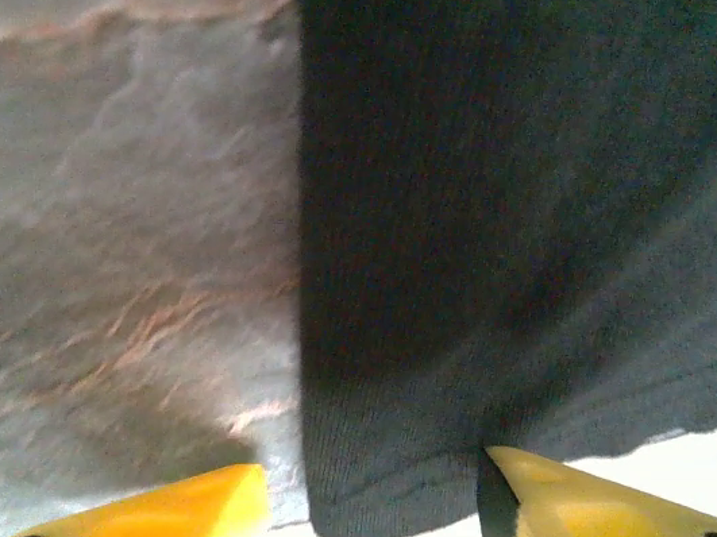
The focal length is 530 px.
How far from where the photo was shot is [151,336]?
67mm

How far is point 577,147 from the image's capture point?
0.197 feet

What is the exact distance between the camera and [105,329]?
6.4 centimetres

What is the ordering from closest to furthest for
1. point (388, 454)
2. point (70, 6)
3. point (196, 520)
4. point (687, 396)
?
1. point (70, 6)
2. point (196, 520)
3. point (388, 454)
4. point (687, 396)

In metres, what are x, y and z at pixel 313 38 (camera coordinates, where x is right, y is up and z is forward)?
(-0.004, 0.020, 0.045)

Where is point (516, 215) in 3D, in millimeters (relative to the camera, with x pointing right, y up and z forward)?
(19, 7, 65)

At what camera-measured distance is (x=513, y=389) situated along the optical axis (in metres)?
0.09

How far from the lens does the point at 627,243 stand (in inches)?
2.90

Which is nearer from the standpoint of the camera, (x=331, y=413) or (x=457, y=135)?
(x=457, y=135)

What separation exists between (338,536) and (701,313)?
88 mm

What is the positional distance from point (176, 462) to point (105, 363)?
1.25 inches

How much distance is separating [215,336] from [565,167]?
49 millimetres

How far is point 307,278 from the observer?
0.217 ft

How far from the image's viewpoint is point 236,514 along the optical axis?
0.08 m

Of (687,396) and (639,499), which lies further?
(687,396)

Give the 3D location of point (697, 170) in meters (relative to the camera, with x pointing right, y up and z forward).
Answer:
(0.044, 0.013, 0.067)

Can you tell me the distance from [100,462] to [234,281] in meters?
0.05

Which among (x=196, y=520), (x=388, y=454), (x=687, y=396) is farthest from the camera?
(x=687, y=396)

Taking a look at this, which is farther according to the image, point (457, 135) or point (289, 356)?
point (289, 356)

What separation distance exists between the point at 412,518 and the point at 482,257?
78 mm

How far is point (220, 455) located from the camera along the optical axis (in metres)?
0.09

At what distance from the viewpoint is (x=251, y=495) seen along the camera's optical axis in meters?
0.09

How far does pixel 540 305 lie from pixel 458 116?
0.121 ft
